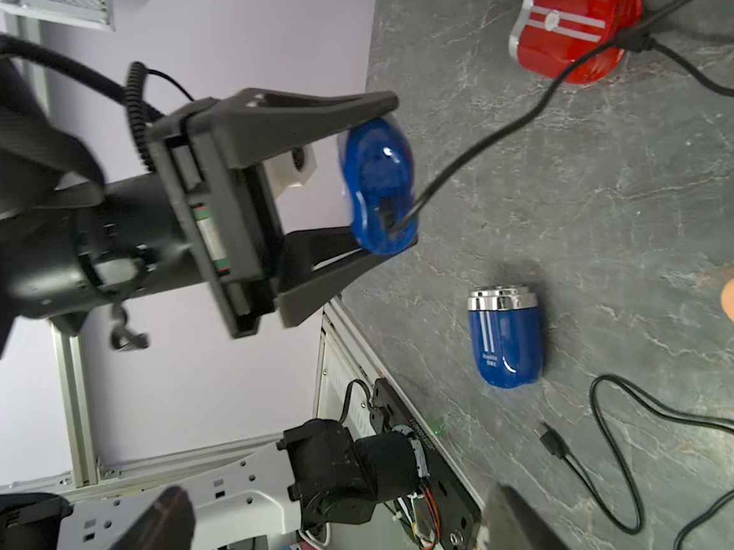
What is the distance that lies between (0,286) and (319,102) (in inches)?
6.18

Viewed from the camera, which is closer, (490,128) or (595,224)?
(595,224)

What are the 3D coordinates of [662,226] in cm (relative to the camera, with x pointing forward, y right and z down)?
(24.4, 15.8, -2.4)

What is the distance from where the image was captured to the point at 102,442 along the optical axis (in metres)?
0.646

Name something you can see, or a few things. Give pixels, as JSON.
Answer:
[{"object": "black cable", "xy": [479, 146]}]

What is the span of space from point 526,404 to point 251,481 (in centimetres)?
24.8

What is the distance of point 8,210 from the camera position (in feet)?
0.497

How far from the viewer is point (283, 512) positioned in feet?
1.245

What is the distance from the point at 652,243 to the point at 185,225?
24.5 cm

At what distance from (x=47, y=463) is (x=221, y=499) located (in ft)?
1.470

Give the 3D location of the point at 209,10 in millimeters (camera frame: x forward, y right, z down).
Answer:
(498, -192, -299)

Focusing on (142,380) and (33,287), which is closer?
(33,287)

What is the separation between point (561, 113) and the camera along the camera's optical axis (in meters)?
0.296

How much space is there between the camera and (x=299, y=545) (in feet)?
2.540

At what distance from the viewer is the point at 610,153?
26.8cm

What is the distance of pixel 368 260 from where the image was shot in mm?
208

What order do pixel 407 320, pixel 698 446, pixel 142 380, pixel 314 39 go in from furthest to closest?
pixel 142 380
pixel 314 39
pixel 407 320
pixel 698 446

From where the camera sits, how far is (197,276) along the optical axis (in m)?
0.194
